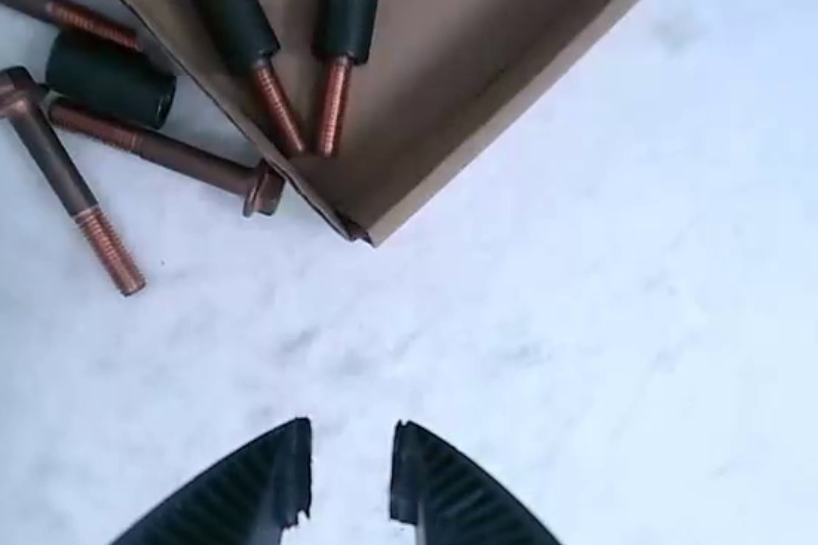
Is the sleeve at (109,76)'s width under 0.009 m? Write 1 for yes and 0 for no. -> 0
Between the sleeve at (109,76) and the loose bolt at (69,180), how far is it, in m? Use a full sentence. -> The loose bolt at (69,180) and the sleeve at (109,76) sit about 0.034 m from each other.
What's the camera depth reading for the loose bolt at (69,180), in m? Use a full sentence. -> The distance between the lens and the loose bolt at (69,180) is 0.211 m.
